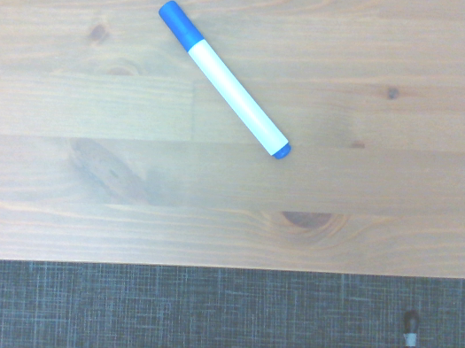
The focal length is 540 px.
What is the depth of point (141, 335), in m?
1.031
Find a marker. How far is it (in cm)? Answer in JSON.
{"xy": [223, 80], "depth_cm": 36.8}
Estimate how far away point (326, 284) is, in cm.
103.7
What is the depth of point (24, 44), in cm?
38.6
